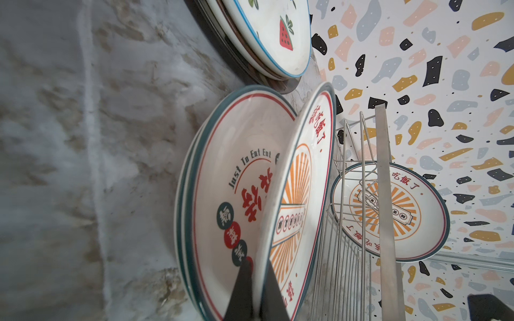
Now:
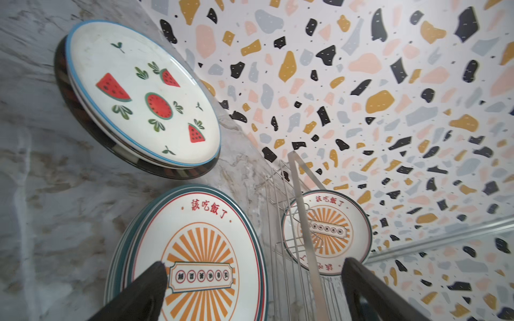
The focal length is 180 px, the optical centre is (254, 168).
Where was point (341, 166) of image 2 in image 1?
[417, 146]
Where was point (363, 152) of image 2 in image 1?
[457, 137]
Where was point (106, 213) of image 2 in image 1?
[179, 96]
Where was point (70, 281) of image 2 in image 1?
[136, 161]
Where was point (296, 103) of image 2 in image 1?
[404, 43]
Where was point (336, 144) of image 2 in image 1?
[428, 116]
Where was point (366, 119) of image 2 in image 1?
[494, 91]
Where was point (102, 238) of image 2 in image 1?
[172, 125]
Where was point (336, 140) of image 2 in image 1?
[431, 111]
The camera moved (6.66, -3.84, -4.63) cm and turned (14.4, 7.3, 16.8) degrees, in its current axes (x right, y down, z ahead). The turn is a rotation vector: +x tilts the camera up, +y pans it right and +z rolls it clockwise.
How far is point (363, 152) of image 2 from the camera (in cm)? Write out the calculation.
Same point in image 1: (457, 137)
Lens distortion: small
With the camera's turn undone = (457, 137) rotated by (-14.4, -7.3, -16.8) degrees = (396, 137)
Parallax in x = 396 - 363 = 33 px
Pixels from centre = 396 - 254 = 142 px
Depth = (focal length · move right - pixels from centre · move ahead) / parallax = (180 · 6.66 - 142 · (-4.63)) / 33 = (1198.8 - (-657.46)) / 33 = 1856.26 / 33 = 56.3 cm
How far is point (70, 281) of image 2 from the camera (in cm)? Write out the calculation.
Same point in image 1: (136, 161)
Lens distortion: small, but non-square pixels can throw off triangulation
Estimated depth ≈ 14.1 cm
